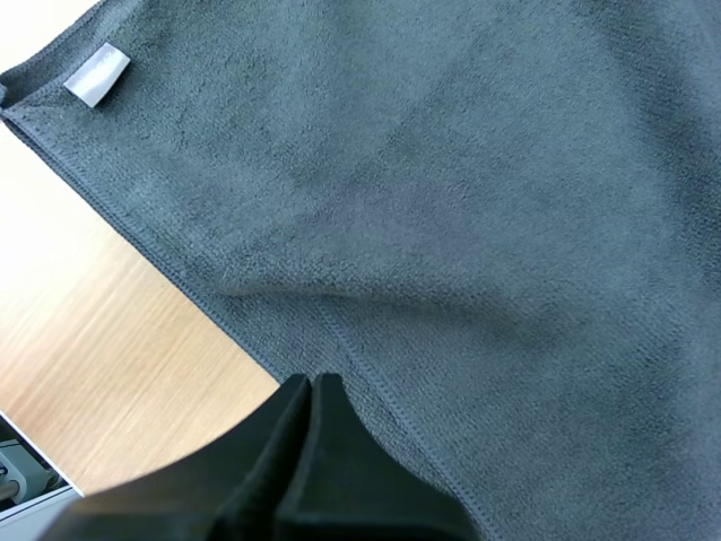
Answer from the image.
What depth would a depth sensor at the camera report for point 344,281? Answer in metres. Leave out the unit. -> 0.18
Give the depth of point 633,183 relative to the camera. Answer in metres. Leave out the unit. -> 0.20
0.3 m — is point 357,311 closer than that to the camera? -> Yes
